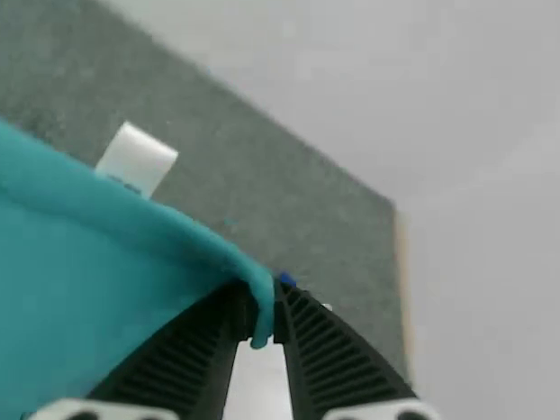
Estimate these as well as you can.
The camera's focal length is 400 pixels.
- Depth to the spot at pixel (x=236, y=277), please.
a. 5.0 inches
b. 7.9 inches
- a
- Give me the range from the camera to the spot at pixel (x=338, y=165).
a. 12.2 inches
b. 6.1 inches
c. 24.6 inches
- c
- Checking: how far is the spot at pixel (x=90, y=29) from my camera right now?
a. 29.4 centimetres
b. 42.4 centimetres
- b
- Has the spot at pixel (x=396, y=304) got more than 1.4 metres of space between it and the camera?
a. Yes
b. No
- b
